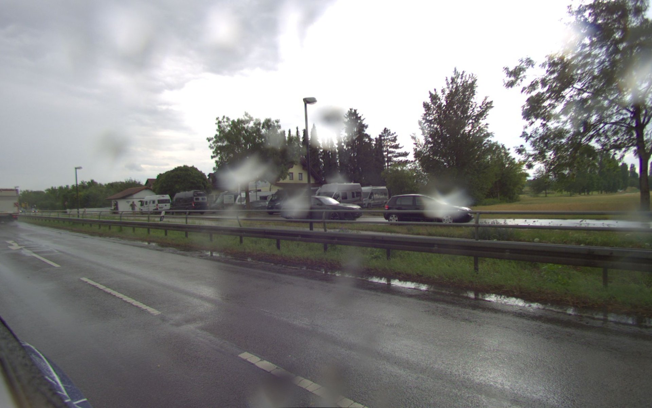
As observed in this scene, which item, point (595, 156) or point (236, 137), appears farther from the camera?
point (236, 137)

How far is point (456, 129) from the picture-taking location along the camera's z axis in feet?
98.2

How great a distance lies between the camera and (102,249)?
12.4 m

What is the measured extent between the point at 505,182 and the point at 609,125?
33.9 meters

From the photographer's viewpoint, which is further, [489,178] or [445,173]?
[489,178]

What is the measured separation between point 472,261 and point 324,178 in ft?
185

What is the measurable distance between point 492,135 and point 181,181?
134 ft

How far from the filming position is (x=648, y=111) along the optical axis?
16335mm

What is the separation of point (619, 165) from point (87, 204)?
7761 centimetres

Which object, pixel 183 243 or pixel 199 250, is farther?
pixel 183 243

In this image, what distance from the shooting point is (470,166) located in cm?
3384

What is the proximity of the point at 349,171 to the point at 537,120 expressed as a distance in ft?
145

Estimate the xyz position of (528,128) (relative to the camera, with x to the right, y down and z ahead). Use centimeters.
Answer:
(1321, -457, 2155)

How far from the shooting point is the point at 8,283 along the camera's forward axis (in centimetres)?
681

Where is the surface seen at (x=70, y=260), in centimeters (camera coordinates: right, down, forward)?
(-741, 165, 1003)

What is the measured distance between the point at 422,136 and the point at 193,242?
27.7 metres

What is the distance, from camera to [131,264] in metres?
9.09

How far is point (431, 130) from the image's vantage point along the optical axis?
33564 millimetres

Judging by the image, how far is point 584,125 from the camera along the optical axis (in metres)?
17.2

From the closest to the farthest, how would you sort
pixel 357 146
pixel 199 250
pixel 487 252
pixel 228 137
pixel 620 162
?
1. pixel 487 252
2. pixel 199 250
3. pixel 620 162
4. pixel 228 137
5. pixel 357 146

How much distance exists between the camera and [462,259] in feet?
26.7

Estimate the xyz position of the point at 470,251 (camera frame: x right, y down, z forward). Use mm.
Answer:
(2865, 897, 6511)

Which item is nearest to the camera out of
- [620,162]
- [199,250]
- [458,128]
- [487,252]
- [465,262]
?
[487,252]
